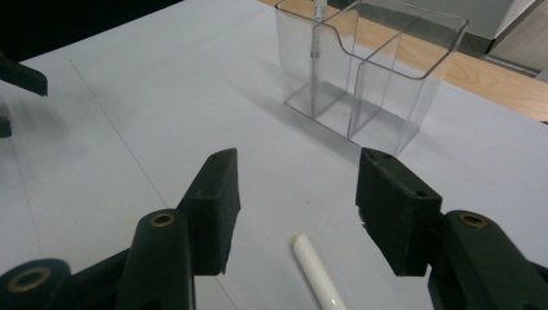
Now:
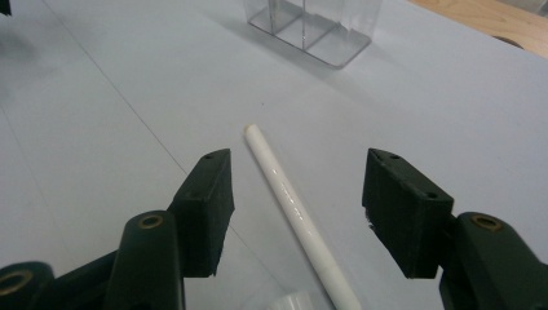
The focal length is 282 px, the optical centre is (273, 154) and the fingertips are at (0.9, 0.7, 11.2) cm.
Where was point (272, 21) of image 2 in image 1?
[313, 103]
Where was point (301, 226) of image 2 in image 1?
out of view
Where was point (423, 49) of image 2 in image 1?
[477, 139]
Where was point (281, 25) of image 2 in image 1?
[321, 107]
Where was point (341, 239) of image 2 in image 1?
out of view
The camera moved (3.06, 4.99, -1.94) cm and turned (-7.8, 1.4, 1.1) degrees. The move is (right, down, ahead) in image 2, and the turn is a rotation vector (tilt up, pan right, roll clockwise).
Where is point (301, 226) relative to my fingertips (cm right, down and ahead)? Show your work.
Match in image 1: out of view, so can't triangulate
Depth ≈ 17.7 cm
Right of the camera = (x − centre x) × depth / focal length = (301 − 273) × 17.7 / 282 = 1.8 cm
Down from the camera = (y − centre y) × depth / focal length = (226 − 154) × 17.7 / 282 = 4.5 cm
Offset = (right, down, depth) − fingertips = (1.8, 4.5, 17.7) − (0.9, 0.7, 11.2) = (0.9, 3.8, 6.5) cm
Would closing now pinch that exact spot? no
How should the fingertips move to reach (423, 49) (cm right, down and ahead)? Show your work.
Match in image 1: (477, 139)
Lens distortion: small
Corrected for the turn = (477, 139) rotated by (7.8, -1.4, -1.1) degrees = (469, 97)
Disparity in y = 97 − 49 = 48 px
Pixels from centre = 97 − 154 = -57 px
Depth = (focal length × move down − pixels from centre × move ahead) / disparity = (282 × 4.99 − (-57) × (-1.94)) / 48 = (1407.18 − 110.58) / 48 = 1296.6 / 48 = 27.0 cm
Right of the camera = (x − centre x) × depth / focal length = (423 − 273) × 27.0 / 282 = 14.4 cm
Down from the camera = (y − centre y) × depth / focal length = (49 − 154) × 27.0 / 282 = -10.1 cm
Offset = (right, down, depth) − fingertips = (14.4, -10.1, 27.0) − (0.9, 0.7, 11.2) = (13.5, -10.8, 15.8) cm
Would closing now pinch that exact spot? no
